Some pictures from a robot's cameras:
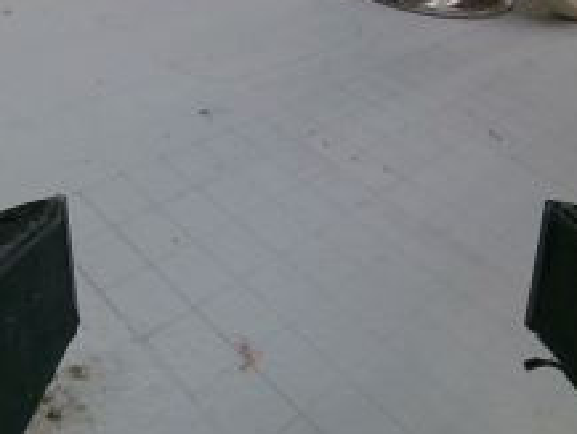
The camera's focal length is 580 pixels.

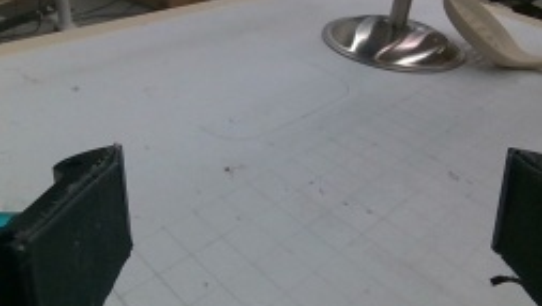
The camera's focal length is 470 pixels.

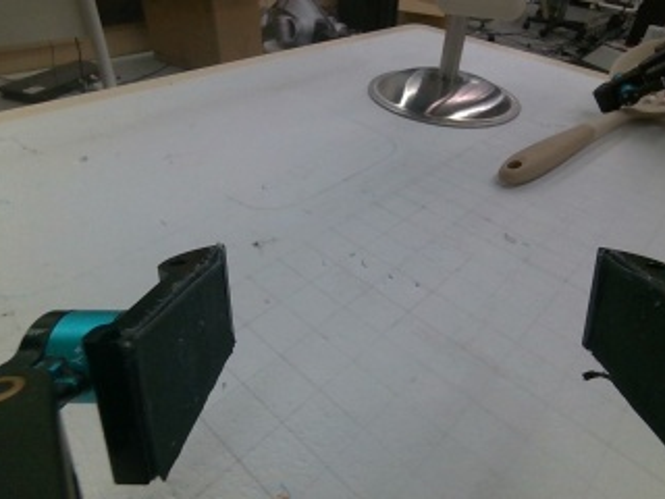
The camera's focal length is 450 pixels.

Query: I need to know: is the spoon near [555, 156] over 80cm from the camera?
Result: no
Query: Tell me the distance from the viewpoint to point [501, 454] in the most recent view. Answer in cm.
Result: 16.0cm
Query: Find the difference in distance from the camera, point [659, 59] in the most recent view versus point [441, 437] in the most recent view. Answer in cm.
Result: 20.2cm
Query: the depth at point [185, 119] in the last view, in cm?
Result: 37.0cm
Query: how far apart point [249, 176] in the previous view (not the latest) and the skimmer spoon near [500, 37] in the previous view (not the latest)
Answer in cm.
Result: 32.8cm
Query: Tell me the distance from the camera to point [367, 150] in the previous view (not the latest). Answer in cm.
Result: 31.8cm
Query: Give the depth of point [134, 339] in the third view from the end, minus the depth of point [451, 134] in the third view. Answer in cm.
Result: -19.9cm
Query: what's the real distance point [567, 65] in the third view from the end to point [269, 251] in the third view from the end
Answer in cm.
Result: 27.6cm
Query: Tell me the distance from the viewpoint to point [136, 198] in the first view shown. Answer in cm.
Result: 22.0cm
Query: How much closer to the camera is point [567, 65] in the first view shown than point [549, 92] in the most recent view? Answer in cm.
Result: 8.4cm
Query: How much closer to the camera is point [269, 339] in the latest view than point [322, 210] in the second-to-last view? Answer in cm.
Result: 6.7cm
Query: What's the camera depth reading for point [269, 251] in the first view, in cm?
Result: 21.0cm
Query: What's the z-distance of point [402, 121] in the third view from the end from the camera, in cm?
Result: 29.5cm
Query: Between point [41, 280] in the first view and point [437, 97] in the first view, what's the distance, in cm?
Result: 27.7cm
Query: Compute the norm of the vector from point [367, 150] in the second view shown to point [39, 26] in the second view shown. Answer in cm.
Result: 210.7cm
